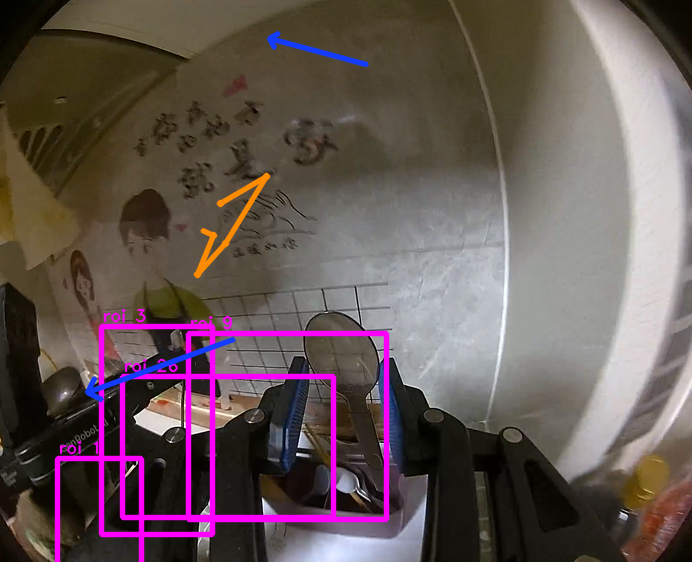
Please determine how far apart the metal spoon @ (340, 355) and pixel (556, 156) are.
198 millimeters
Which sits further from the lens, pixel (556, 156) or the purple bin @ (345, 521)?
The purple bin @ (345, 521)
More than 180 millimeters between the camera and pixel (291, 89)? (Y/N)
Y
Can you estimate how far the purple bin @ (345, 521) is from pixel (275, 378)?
242 millimeters
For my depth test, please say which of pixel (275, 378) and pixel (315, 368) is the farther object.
Pixel (275, 378)
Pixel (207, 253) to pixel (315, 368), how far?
290 millimeters
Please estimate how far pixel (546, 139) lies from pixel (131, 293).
656 millimeters
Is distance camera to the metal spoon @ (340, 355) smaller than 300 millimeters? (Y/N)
Y
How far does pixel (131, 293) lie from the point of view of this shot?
415 millimeters
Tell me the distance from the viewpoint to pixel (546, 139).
137 millimeters
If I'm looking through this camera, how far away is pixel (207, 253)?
344 millimeters
